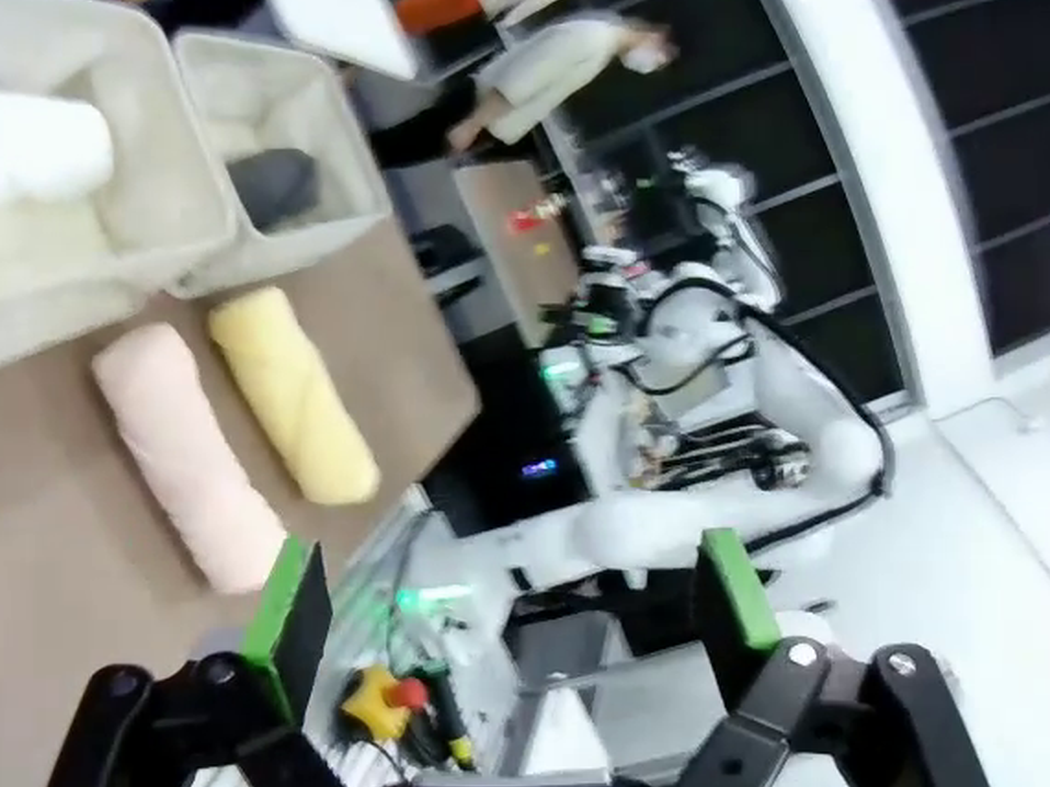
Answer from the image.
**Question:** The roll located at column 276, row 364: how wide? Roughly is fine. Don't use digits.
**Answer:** Seventy-eight millimetres

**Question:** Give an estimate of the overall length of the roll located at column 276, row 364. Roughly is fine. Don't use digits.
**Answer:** Two hundred nineteen millimetres

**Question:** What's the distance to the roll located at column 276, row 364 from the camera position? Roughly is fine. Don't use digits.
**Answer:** Five hundred eighty-three millimetres

